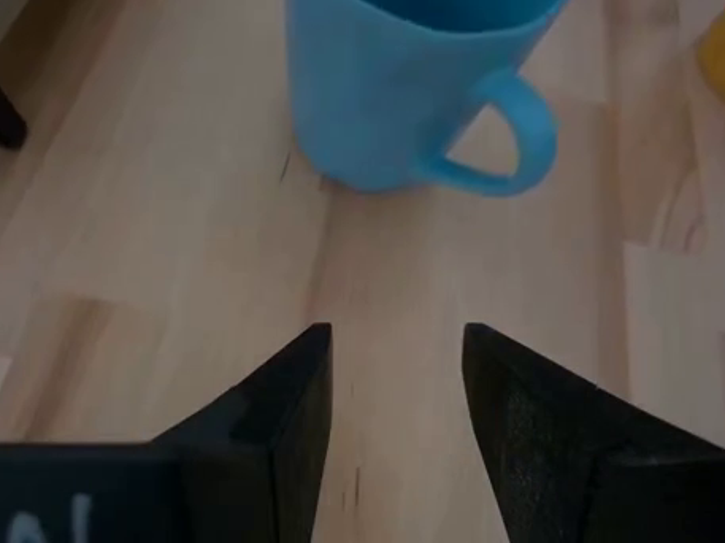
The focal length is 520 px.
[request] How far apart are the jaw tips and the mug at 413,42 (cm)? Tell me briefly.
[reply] My estimate: 8.0 cm.
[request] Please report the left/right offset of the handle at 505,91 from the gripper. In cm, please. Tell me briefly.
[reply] My estimate is 3.2 cm right.
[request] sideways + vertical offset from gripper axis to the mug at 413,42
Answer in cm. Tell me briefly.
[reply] Go 0.4 cm right and 6.4 cm up.
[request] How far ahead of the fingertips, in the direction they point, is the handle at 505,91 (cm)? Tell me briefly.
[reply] 5.8 cm from the fingertips.
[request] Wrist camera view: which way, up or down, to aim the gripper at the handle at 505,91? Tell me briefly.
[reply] Move the hand up.
